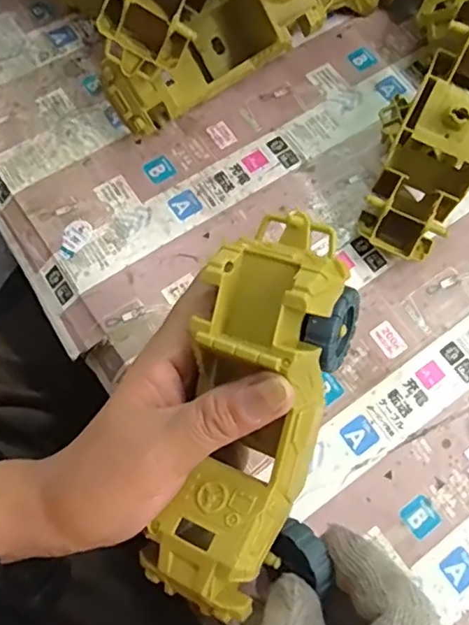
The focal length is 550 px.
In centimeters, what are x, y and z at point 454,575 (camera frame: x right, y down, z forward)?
(13.1, 15.6, 32.4)

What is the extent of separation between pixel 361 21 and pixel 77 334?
1.124ft

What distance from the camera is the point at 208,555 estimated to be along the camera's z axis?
22.7cm

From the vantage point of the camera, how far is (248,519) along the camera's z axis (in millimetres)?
229

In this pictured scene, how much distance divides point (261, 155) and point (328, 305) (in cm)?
23.0

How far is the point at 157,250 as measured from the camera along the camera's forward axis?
0.389 m

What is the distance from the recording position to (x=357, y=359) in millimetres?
363

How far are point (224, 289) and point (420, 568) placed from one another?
223mm

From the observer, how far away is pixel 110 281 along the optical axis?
0.383 metres

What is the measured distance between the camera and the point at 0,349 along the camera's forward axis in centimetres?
46.6

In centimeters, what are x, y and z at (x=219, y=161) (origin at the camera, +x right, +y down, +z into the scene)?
(-1.1, -11.3, 41.5)

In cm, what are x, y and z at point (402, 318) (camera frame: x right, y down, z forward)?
(11.5, 0.4, 37.3)

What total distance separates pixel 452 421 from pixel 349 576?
0.150 meters

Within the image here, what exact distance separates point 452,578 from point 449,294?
180 millimetres

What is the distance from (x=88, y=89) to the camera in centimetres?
44.1

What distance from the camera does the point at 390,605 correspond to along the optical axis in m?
0.221

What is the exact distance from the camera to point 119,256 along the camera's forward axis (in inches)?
15.32

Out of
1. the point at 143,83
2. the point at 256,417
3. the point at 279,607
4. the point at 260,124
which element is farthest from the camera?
the point at 260,124

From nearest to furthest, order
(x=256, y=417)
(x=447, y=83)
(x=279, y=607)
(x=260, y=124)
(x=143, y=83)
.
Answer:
1. (x=256, y=417)
2. (x=279, y=607)
3. (x=447, y=83)
4. (x=143, y=83)
5. (x=260, y=124)

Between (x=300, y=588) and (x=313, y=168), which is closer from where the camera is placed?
(x=300, y=588)

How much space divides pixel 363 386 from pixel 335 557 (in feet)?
0.434

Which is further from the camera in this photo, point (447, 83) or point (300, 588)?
point (447, 83)

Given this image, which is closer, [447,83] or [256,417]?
[256,417]
